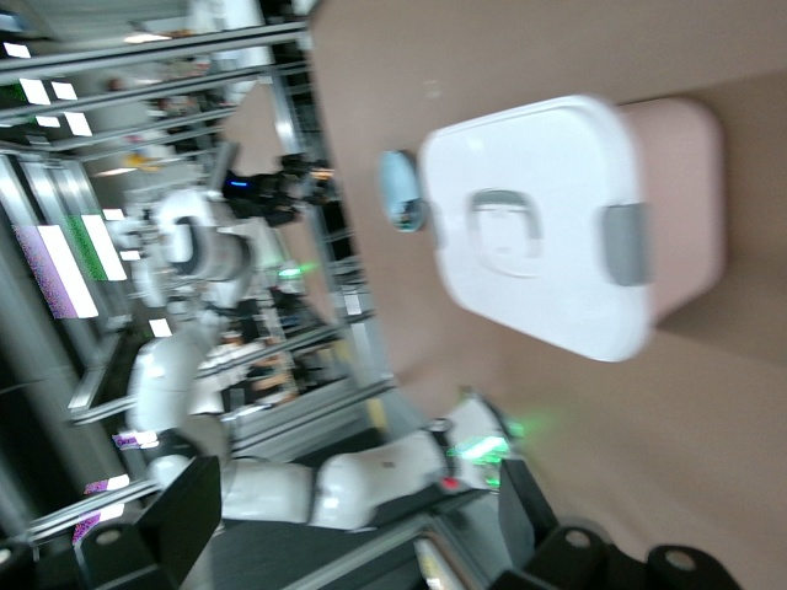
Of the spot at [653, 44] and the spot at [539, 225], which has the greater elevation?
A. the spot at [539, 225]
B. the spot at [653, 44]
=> A
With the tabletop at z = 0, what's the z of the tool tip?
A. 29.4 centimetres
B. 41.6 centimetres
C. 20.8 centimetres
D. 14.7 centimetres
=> B
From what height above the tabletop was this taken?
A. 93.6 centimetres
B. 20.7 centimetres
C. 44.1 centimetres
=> C
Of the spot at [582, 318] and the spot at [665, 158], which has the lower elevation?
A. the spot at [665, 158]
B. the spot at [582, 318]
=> A
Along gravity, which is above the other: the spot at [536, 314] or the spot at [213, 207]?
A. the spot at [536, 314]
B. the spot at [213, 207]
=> B
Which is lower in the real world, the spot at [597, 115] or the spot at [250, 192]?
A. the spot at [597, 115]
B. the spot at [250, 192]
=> A
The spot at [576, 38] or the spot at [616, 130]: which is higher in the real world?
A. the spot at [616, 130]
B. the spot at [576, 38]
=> A
